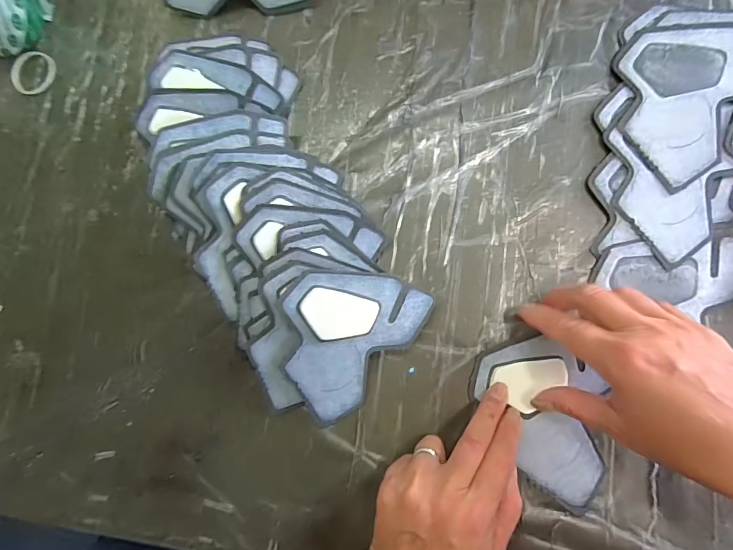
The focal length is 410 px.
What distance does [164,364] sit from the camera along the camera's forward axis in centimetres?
35.4

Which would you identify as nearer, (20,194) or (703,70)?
(703,70)

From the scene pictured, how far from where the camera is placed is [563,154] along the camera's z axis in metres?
0.317

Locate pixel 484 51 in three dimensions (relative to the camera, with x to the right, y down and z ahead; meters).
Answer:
(0.096, -0.182, 0.333)

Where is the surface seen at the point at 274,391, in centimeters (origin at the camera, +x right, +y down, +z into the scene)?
(-7.1, 9.1, 32.2)

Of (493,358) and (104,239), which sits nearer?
(493,358)

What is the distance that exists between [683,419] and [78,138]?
0.505 m

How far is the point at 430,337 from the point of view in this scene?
319mm

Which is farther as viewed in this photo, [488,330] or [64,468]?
[64,468]

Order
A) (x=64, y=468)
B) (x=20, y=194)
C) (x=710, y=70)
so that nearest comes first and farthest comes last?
(x=710, y=70), (x=64, y=468), (x=20, y=194)

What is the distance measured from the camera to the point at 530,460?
0.297 m

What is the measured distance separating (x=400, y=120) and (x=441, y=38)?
0.254ft

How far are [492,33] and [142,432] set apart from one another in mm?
438

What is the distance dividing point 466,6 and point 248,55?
0.186 meters

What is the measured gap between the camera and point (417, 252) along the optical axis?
0.329 m

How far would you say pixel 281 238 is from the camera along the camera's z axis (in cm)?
29.8

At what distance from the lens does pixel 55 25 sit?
1.325ft

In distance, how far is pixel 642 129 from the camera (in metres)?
0.301

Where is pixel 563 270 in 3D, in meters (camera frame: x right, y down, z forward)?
(0.149, -0.003, 0.309)

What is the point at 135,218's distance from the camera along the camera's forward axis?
1.217ft

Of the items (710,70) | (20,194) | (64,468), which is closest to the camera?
(710,70)

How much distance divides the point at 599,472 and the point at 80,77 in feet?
1.821

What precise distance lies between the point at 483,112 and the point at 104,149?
1.119ft
